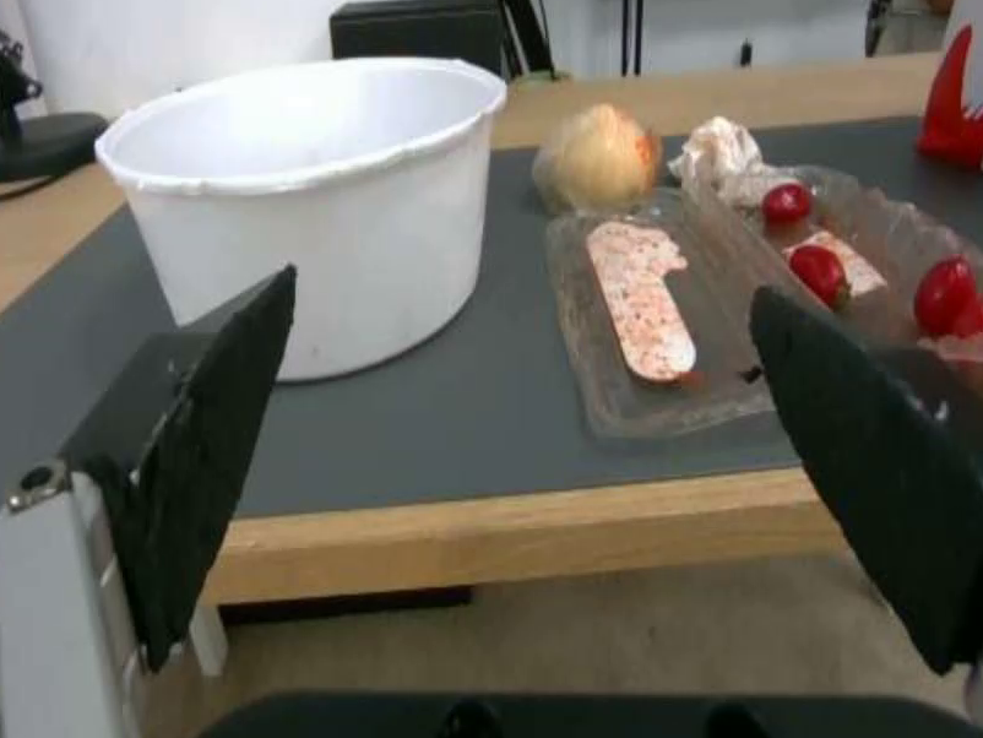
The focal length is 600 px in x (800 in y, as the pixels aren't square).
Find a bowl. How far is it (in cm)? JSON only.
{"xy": [316, 204], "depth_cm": 26.6}
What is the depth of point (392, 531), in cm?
24.2
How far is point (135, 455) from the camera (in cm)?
7.6
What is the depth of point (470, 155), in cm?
31.6
